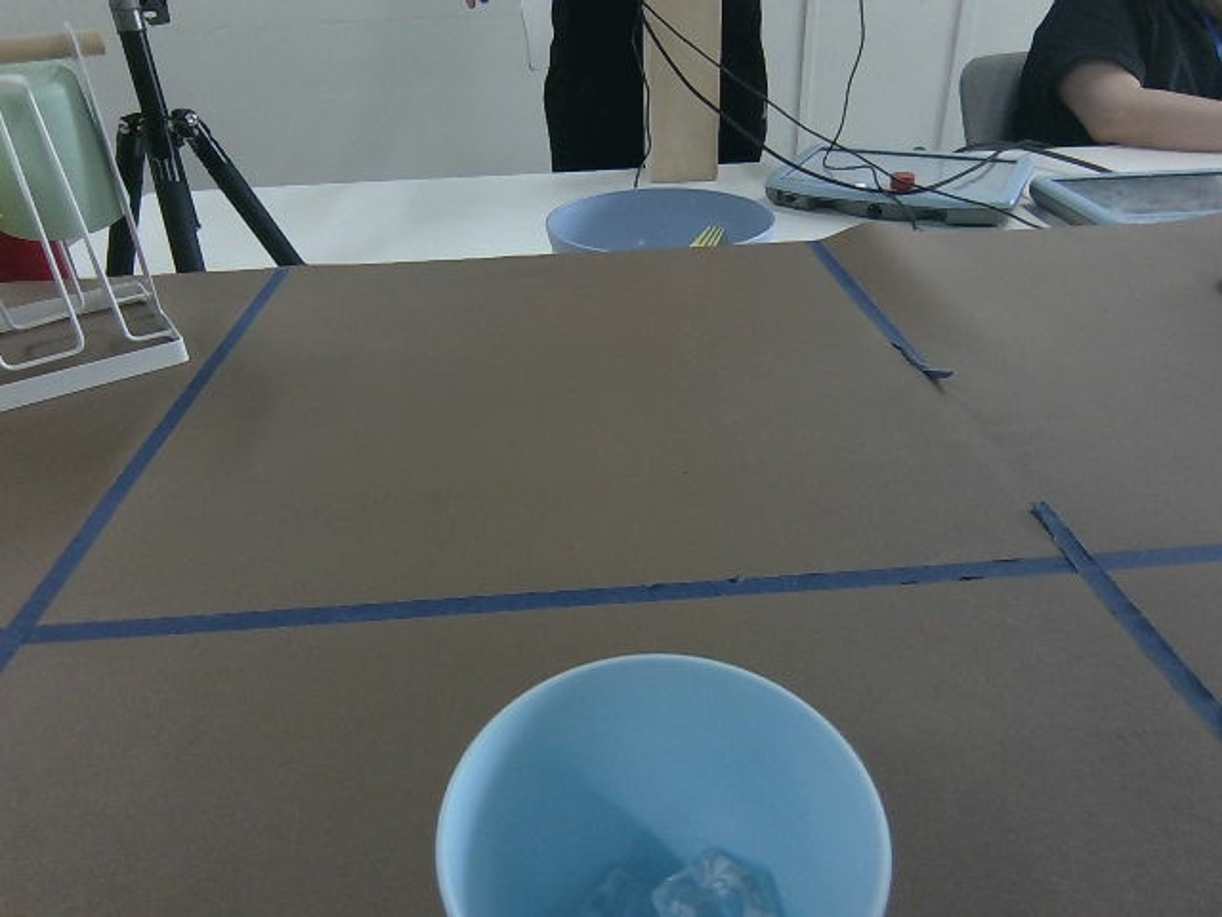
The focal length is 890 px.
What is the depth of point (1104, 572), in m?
0.338
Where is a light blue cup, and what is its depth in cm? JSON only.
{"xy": [638, 763], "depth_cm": 20.1}
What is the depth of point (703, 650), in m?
0.309
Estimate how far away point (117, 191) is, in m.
0.524
